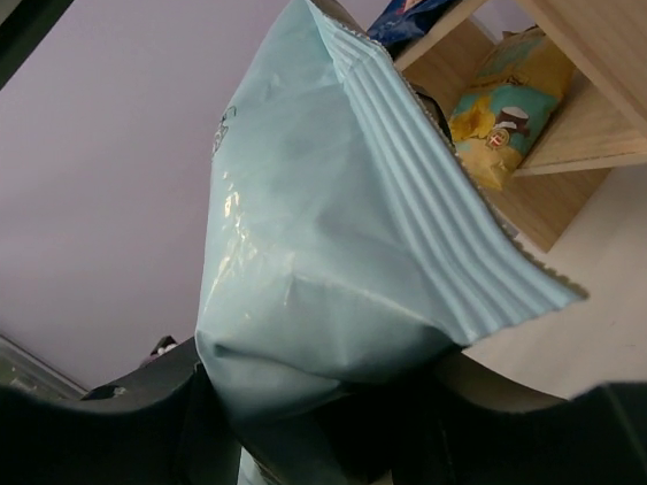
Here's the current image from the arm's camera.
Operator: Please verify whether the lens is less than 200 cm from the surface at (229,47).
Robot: yep
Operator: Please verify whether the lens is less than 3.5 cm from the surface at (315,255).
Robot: nope
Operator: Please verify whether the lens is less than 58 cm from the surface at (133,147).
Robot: nope
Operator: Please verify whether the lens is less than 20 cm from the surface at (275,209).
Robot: yep
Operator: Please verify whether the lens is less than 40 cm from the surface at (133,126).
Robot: nope
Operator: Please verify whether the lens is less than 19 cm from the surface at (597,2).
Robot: nope
